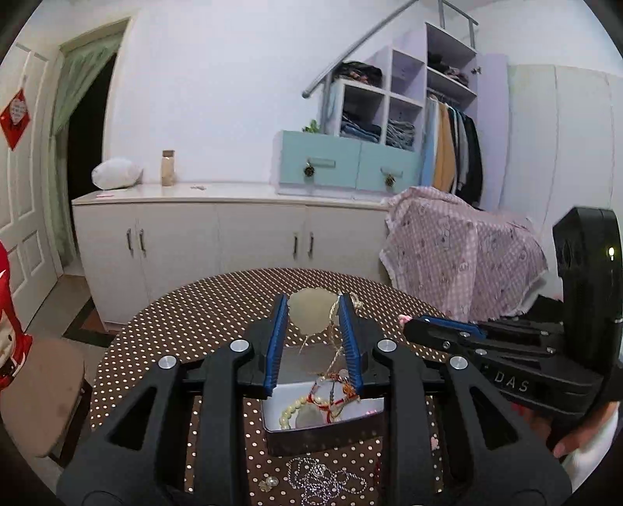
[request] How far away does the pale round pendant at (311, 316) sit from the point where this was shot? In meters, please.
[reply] 0.122 meters
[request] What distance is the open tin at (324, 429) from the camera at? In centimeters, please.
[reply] 14.0 centimeters
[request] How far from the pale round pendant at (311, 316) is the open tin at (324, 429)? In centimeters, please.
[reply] 10.3 centimeters
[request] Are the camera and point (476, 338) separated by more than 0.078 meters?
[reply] yes
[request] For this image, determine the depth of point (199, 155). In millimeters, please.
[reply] 1198 millimeters
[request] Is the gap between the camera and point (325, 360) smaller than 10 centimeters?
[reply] no
